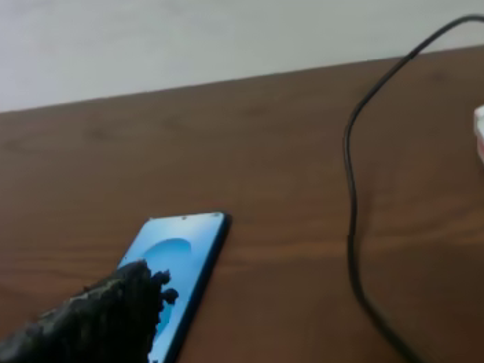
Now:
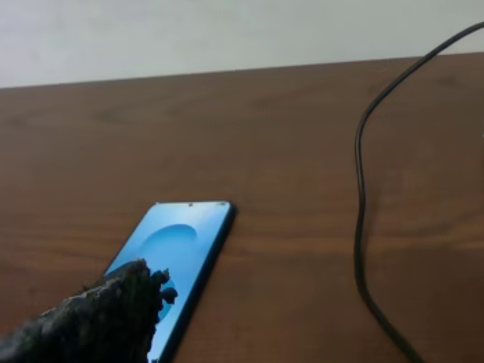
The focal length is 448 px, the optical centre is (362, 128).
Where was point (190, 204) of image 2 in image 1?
[184, 217]
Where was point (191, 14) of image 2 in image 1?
[178, 27]
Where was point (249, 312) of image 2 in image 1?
[246, 322]
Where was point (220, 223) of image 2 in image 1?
[215, 234]
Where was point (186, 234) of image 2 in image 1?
[181, 247]
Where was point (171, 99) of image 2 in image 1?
[162, 114]
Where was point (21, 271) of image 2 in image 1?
[19, 295]
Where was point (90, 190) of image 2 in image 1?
[85, 209]
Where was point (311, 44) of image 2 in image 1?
[299, 50]
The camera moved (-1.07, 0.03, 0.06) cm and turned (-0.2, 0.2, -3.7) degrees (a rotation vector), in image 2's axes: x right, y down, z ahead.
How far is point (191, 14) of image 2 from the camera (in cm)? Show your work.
Match in image 1: (178, 27)
Lens distortion: small
With the camera's turn undone = (178, 27) rotated by (0.2, -0.2, 3.7) degrees = (183, 13)
Parallax in x = 183 - 191 = -8 px, too small to triangulate
Estimated depth ≈ 57.6 cm
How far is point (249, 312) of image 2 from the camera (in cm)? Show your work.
Match in image 1: (246, 322)
Lens distortion: small
With the camera's turn undone = (246, 322) rotated by (0.2, -0.2, 3.7) degrees = (232, 312)
Parallax in x = 232 - 249 = -17 px
Pixels from centre = 232 - 362 = -130 px
Depth = (focal length · move right - pixels from centre · move ahead) / parallax = (448 · (-1.07) - (-130) · 0.06) / (-17) = (-479.36 - (-7.8)) / (-17) = -471.56 / (-17) = 27.7 cm
